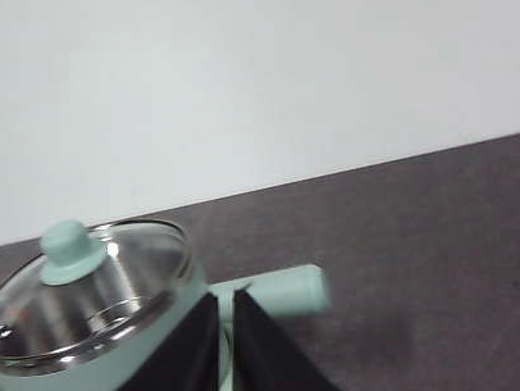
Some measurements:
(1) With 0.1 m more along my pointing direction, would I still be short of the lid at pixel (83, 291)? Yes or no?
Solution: Yes
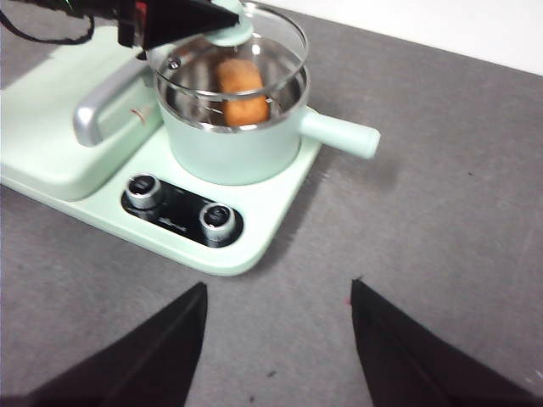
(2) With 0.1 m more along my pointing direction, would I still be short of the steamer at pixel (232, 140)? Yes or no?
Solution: Yes
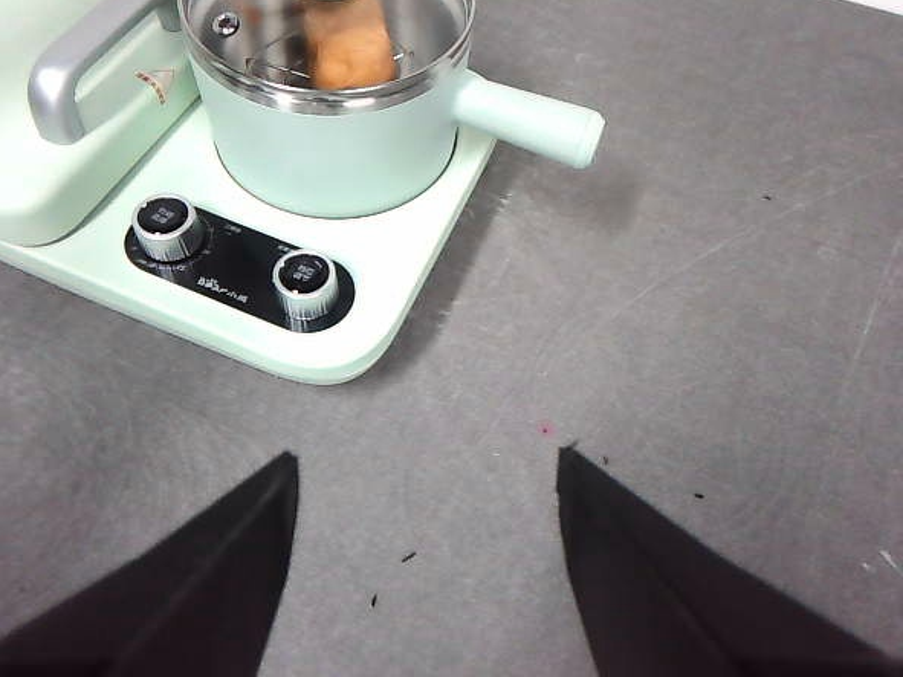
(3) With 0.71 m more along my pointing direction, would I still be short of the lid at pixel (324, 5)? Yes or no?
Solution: No
